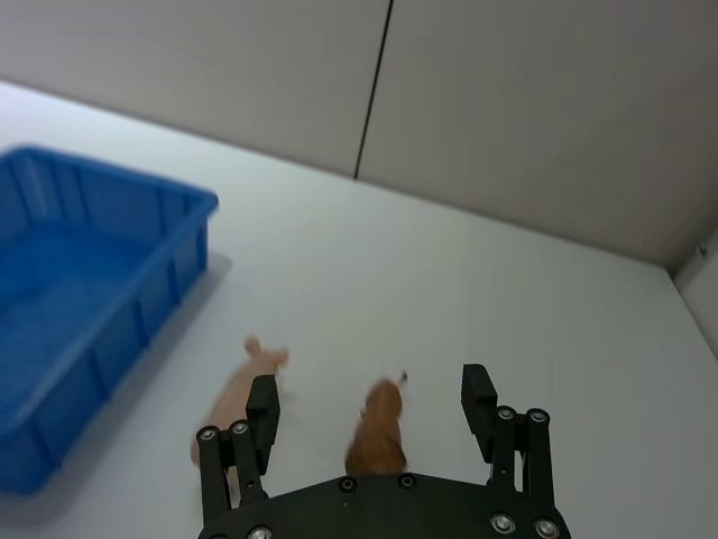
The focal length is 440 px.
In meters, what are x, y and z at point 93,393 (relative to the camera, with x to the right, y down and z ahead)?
(-0.162, 0.076, 0.270)

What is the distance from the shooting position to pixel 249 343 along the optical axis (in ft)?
0.96

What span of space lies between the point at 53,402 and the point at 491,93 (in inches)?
19.26

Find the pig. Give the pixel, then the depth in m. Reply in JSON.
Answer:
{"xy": [238, 389], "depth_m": 0.268}

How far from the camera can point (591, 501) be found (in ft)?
0.98

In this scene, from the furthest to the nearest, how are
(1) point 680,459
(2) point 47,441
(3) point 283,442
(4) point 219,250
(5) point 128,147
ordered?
(5) point 128,147, (4) point 219,250, (1) point 680,459, (3) point 283,442, (2) point 47,441

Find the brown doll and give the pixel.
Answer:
[378,431]

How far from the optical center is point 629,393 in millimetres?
375

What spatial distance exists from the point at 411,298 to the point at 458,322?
0.05m

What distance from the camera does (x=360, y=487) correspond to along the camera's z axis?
0.366 feet

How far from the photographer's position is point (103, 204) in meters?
0.39

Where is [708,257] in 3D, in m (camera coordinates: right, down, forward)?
(0.399, -0.014, 0.496)

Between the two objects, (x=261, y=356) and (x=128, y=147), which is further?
(x=128, y=147)

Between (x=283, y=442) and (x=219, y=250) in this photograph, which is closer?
(x=283, y=442)

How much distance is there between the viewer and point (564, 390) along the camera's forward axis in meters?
0.37

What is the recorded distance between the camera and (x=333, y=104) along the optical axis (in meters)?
0.55

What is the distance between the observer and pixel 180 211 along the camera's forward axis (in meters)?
0.38

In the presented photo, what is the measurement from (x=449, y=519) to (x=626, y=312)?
0.44 m

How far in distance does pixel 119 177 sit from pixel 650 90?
20.56 inches
